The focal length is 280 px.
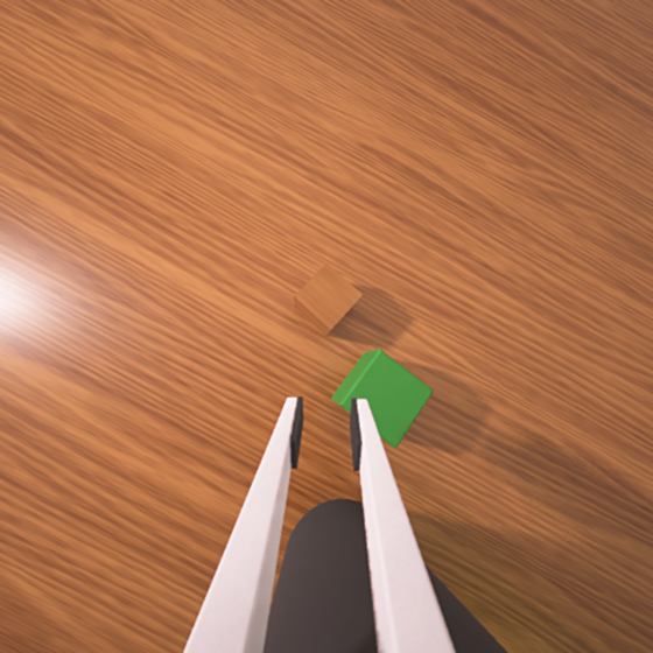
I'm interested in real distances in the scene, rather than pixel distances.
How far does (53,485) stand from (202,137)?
22.7cm

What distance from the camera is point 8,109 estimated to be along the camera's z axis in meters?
0.179

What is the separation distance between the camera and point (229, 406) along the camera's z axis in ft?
0.543

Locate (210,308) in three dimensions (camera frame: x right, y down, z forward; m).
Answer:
(-0.072, -0.011, 0.173)

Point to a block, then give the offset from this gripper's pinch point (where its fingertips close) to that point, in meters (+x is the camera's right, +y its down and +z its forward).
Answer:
(385,394), offset (0.030, 0.005, 0.041)

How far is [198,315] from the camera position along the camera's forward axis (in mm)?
172

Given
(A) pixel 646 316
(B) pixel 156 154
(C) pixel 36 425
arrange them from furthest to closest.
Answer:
(A) pixel 646 316 → (B) pixel 156 154 → (C) pixel 36 425

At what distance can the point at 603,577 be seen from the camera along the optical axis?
17.5 cm

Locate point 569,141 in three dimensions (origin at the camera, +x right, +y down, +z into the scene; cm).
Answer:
(19.7, -14.9, 22.6)

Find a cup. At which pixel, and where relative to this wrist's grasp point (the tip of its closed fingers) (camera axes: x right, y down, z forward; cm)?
[341, 591], offset (0.4, 5.0, -1.6)

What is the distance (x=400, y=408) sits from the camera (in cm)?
14.1

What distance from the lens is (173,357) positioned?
16.6 cm

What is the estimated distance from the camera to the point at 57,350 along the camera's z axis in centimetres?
16.0

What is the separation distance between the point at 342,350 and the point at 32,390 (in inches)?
6.95

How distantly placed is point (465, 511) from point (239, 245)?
219 mm

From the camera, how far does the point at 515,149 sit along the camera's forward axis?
0.717 ft

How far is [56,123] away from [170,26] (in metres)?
0.107

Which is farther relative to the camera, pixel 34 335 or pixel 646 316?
pixel 646 316

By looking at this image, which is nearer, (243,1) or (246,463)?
(246,463)
